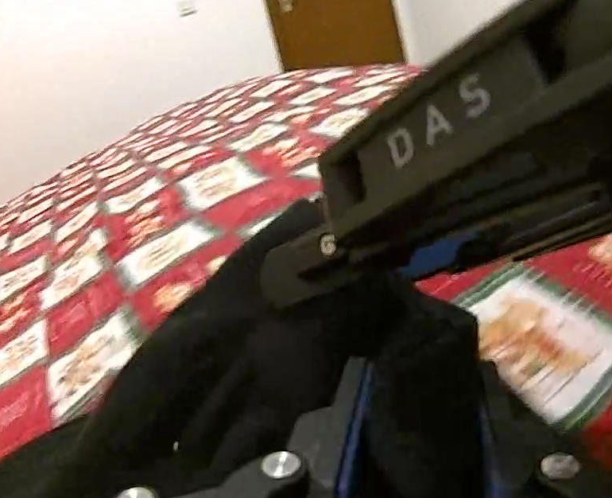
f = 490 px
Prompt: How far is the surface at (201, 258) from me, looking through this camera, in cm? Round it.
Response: 37 centimetres

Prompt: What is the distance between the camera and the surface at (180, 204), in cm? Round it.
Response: 53 centimetres

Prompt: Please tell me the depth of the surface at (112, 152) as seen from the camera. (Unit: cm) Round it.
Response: 126 centimetres

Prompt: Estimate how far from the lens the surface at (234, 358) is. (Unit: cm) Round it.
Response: 16 centimetres

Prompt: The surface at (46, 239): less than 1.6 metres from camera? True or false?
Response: True

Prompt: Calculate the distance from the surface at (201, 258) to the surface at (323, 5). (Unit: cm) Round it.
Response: 266 centimetres

